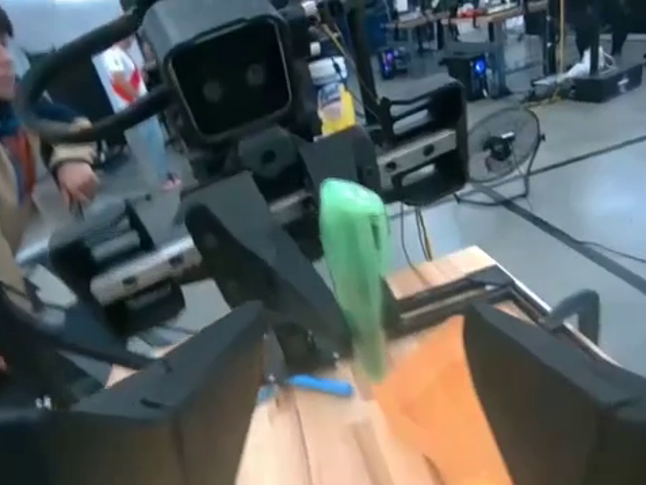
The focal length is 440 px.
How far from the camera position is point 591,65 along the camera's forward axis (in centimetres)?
415.7

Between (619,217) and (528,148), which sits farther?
(528,148)

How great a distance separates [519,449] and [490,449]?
1.666ft

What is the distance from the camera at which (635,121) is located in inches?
134.47

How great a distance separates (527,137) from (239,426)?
3.022 m

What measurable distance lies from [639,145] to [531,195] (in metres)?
0.991

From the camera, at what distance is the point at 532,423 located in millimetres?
77

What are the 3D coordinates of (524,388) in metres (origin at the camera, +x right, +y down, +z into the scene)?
(0.037, 0.026, 0.079)

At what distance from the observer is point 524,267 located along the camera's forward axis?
216.7 centimetres

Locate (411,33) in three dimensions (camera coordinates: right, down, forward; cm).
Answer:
(112.9, -267.7, 558.5)

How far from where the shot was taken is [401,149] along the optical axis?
0.203m

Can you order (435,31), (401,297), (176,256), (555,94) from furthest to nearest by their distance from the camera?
(435,31), (555,94), (401,297), (176,256)

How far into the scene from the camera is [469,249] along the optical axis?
2.902 ft

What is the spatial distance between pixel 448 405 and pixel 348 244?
54.5 centimetres

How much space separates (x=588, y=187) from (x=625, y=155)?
0.563m

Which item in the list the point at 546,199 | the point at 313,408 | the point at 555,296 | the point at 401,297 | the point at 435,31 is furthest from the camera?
the point at 435,31

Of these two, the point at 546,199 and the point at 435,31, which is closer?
the point at 546,199

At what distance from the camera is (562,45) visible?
4243 millimetres

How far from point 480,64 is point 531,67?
54.3 cm

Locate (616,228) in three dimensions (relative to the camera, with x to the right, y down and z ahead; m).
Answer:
(1.537, -0.074, 2.262)

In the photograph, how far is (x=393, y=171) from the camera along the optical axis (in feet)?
0.666

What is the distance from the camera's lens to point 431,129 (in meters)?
0.212

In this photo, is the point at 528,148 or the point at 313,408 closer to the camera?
the point at 313,408
